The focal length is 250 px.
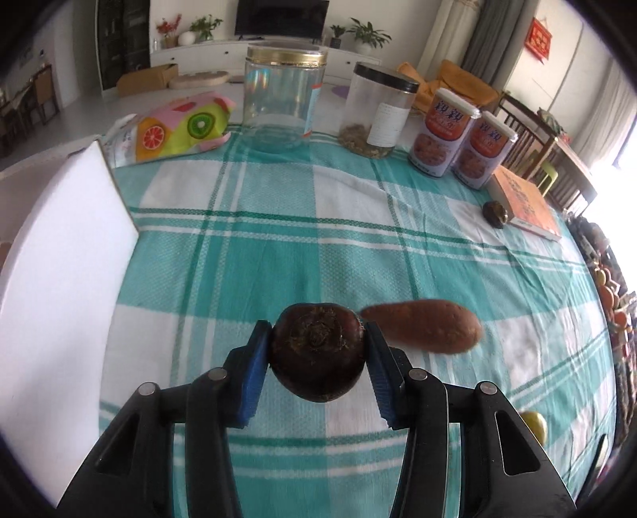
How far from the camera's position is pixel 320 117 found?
336mm

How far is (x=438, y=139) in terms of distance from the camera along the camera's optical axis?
10.21 inches

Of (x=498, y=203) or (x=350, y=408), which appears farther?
(x=498, y=203)

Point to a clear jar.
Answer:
[285,105]

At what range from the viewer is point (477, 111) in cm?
21.8

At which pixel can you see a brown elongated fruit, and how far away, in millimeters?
(426, 326), 146 millimeters

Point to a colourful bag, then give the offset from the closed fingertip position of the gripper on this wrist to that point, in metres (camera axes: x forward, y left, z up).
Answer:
(175,128), offset (0.085, 0.159, 0.189)

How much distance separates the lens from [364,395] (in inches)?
5.60

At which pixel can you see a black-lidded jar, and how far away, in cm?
[378, 115], 25.0 cm

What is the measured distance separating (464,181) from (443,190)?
7.1 centimetres

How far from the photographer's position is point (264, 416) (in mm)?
125

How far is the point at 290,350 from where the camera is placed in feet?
0.321

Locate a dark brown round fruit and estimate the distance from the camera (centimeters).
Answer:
(317, 357), 9.6 centimeters

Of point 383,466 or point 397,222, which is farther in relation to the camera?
point 397,222

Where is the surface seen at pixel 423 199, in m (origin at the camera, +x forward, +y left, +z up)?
(0.267, -0.129, 0.077)

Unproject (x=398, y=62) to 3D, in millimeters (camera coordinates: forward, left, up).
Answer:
(1754, -840, 2029)

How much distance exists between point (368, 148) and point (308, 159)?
8.4 cm

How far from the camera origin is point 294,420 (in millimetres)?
127

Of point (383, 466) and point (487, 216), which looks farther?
point (487, 216)

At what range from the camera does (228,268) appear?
0.176m

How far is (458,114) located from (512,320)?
0.246 meters

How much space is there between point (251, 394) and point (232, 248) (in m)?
0.133

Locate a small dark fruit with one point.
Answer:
(495, 212)
